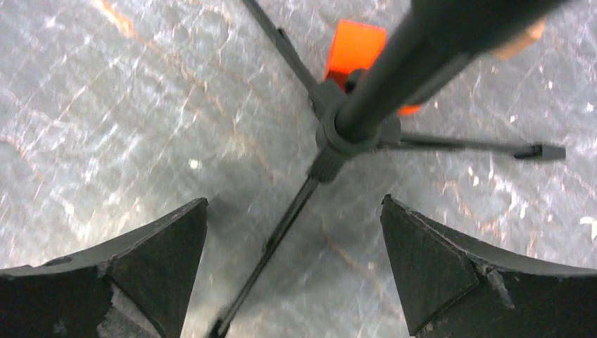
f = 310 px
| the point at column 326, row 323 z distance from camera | 15 cm |
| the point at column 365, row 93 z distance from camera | 8 cm |
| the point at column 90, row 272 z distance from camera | 7 cm |
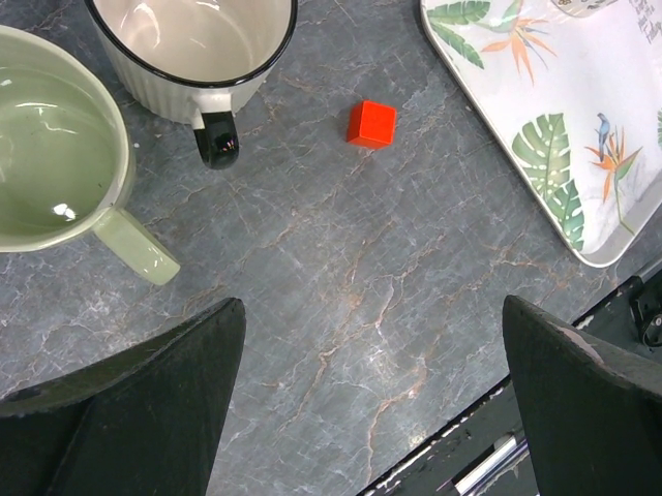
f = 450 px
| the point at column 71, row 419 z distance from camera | 7 cm |
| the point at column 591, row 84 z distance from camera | 39 cm |
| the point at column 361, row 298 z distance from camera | 33 cm |
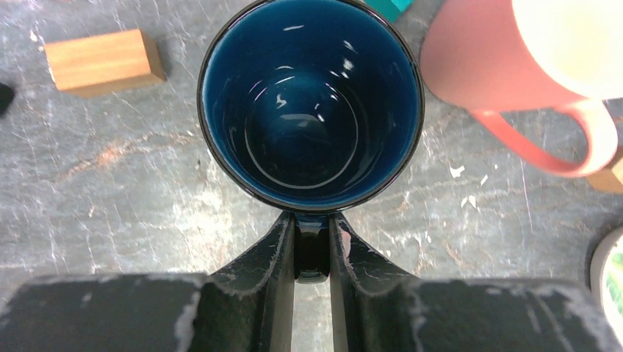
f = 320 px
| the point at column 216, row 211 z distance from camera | 21 cm |
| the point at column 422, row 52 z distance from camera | 21 cm |
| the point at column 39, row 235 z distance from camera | 20 cm |
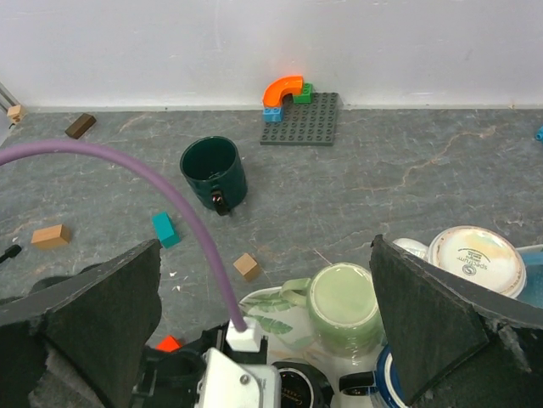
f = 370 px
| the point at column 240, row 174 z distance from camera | 55 cm |
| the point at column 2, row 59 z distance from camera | 76 cm |
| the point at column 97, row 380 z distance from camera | 9 cm |
